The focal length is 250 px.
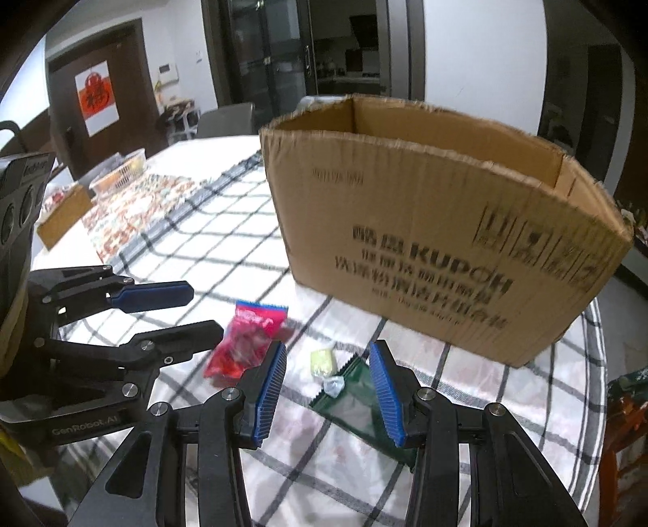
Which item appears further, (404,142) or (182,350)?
(404,142)

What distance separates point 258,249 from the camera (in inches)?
11.33

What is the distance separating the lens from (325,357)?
7.17 inches

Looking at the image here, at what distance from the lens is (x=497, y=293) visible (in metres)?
0.124

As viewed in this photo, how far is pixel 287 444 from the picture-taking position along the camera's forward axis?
14.7cm

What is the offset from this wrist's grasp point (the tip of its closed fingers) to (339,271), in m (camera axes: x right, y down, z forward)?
(0.008, -0.043, 0.064)

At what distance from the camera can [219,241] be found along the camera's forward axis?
1.011 ft

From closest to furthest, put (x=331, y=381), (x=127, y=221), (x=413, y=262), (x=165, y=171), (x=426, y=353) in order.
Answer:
1. (x=413, y=262)
2. (x=331, y=381)
3. (x=426, y=353)
4. (x=127, y=221)
5. (x=165, y=171)

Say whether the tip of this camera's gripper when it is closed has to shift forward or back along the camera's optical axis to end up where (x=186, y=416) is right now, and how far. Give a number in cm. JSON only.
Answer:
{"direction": "back", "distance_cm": 6.1}

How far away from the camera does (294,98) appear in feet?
4.448

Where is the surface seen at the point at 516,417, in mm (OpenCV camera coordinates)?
(151, 110, 134)

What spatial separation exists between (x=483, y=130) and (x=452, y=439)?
239 mm

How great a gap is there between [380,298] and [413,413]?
124 mm

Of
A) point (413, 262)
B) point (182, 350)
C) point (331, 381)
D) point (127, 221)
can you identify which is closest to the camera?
point (182, 350)

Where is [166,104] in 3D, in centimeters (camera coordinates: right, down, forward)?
(-144.8, -157.0, 147.2)

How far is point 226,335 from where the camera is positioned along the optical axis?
0.610ft

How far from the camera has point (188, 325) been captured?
0.385ft

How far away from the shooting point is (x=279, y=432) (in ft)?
0.503

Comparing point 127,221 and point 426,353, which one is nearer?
point 426,353

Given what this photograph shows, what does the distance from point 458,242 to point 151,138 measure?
2423 millimetres

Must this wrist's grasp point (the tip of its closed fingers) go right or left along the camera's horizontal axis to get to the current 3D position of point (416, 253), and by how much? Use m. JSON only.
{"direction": "right", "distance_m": 0.051}

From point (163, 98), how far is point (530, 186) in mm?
2597

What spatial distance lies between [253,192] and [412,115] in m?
0.287

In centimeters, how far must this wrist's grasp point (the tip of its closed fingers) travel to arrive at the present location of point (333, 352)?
7.0

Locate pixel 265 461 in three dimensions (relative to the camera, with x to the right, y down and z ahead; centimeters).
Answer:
(-4.4, 12.8, 13.8)

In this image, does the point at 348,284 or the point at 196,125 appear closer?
the point at 348,284

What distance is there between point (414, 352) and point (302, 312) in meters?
0.104
